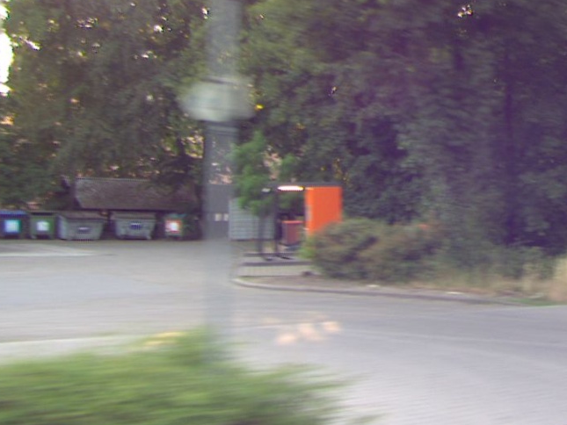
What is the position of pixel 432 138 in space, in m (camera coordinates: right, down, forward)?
(3.06, -1.47, 17.81)

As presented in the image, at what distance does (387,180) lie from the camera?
2936cm

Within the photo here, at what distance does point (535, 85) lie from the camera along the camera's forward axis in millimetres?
19932

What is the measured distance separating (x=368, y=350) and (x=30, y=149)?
4154 cm

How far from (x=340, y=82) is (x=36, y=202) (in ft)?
76.5

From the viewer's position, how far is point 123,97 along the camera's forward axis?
44.6m

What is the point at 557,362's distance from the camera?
8551mm

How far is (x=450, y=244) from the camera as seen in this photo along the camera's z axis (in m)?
18.2

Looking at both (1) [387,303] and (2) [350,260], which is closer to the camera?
(1) [387,303]

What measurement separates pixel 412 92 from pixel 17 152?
34147 millimetres

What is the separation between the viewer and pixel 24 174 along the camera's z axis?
47274 millimetres

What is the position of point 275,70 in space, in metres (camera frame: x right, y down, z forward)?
(-0.17, -5.31, 34.82)

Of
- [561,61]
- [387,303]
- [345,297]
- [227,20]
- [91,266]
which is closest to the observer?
[227,20]

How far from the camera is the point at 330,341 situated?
32.8 feet

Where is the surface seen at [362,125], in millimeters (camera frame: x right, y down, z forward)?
(2579, -2716, 28224)

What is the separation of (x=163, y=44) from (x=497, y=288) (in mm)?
36690

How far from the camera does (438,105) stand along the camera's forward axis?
17352 mm

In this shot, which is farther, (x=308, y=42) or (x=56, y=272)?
(x=56, y=272)

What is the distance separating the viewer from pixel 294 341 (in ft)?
32.6

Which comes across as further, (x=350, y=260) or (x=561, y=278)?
(x=350, y=260)

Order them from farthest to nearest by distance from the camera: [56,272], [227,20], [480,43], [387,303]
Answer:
[56,272], [480,43], [387,303], [227,20]

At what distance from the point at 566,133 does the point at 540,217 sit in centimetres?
197

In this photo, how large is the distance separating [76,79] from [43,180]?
207 inches
